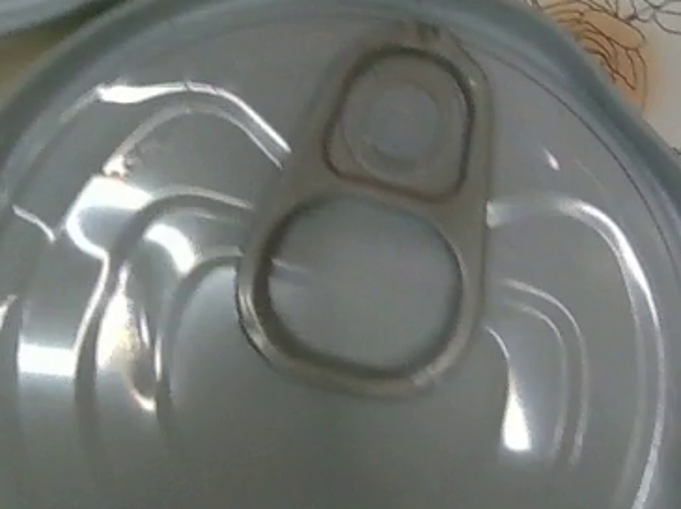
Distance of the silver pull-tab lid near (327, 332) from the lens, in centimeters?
Maybe 7.4 cm.
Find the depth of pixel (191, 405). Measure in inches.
Roughly 2.9 in from the viewpoint.
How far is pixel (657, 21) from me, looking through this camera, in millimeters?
That's 124 mm.
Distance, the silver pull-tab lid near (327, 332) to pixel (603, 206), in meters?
Straight line: 0.032 m.
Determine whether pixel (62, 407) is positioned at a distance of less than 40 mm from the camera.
no
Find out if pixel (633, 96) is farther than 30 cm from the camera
no
